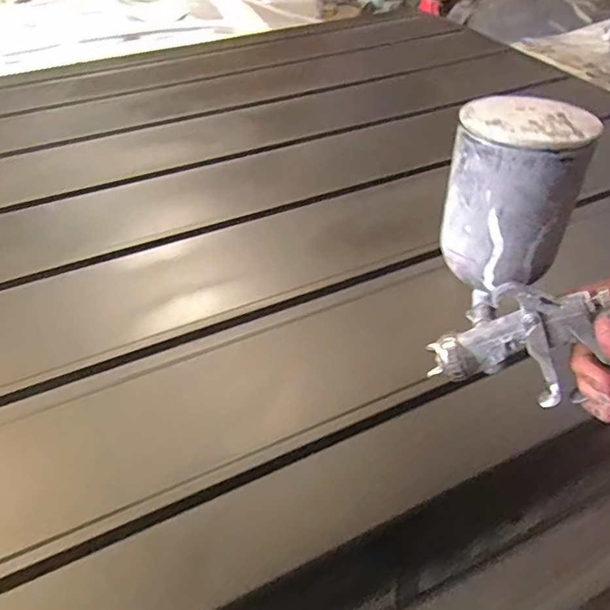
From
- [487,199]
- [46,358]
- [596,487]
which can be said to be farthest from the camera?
[46,358]

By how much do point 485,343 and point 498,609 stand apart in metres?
1.61

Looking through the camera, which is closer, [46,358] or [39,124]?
[46,358]

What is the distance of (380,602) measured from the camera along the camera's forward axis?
679 millimetres

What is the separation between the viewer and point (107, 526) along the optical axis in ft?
1.94

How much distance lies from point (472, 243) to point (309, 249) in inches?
28.37

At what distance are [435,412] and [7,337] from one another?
71.9 centimetres

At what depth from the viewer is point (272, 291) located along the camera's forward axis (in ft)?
3.46

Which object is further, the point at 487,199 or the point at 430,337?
the point at 430,337

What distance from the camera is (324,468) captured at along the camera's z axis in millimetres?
738

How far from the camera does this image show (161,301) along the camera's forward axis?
1023mm

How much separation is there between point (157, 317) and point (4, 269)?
0.36 meters

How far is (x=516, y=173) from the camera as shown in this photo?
0.28 meters

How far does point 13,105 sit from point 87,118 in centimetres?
23.8

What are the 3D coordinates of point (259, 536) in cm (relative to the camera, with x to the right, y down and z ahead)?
(-6.3, 32.3, 74.8)

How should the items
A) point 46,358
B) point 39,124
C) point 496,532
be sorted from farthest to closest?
1. point 39,124
2. point 46,358
3. point 496,532

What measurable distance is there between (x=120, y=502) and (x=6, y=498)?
0.17 metres

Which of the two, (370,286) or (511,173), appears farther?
(370,286)

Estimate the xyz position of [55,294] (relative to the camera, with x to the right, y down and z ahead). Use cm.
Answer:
(-44.3, -1.9, 94.8)

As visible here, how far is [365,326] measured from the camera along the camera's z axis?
834 millimetres

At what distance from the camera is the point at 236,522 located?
0.75m

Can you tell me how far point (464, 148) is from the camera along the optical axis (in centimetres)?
29.9

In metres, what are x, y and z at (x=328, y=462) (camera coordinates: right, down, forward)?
(0.033, 0.219, 0.736)
